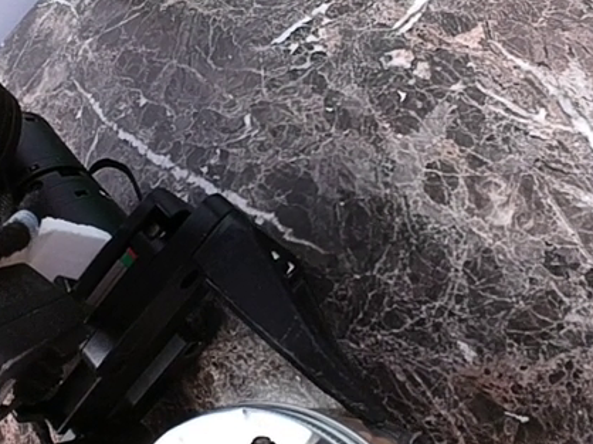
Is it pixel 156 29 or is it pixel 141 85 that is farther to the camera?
pixel 156 29

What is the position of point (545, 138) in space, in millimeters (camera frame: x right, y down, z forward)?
(97, -33, 171)

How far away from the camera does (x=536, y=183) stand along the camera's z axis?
0.548 feet

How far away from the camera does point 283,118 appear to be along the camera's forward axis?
0.236 metres

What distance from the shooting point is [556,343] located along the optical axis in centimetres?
14.4

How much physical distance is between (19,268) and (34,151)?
10.3 centimetres

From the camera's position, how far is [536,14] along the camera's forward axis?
19.2cm

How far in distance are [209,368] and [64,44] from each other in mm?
352

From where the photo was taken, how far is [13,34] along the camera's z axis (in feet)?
1.642

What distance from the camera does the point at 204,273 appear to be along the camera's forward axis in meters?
0.142

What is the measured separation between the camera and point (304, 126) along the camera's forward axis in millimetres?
228

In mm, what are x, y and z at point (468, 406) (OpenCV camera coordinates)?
(58, 63, 150)

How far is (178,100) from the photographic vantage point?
281mm

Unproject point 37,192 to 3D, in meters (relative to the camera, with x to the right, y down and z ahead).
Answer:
(-0.102, -0.011, 0.172)

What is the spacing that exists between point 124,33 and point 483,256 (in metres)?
0.319

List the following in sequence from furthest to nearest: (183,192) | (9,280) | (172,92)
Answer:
1. (172,92)
2. (183,192)
3. (9,280)

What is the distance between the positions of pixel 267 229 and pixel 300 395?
2.92 inches

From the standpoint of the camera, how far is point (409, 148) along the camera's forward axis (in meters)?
0.198

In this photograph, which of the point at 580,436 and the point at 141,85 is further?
the point at 141,85

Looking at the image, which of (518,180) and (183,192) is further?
(183,192)

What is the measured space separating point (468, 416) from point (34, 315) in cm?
13.5

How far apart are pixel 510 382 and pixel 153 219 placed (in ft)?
0.424

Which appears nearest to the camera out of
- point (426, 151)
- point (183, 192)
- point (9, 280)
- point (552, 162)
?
point (9, 280)
